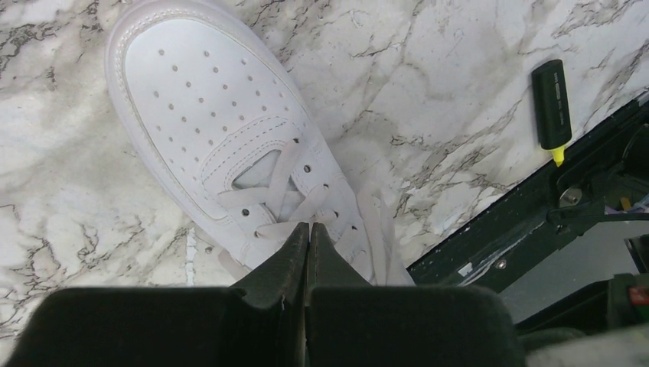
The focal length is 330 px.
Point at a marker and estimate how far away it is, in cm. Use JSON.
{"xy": [548, 78], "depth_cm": 26.1}
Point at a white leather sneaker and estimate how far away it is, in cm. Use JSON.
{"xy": [233, 149], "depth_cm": 15.3}
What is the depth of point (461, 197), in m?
0.303
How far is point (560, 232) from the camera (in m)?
0.366
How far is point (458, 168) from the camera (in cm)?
28.7
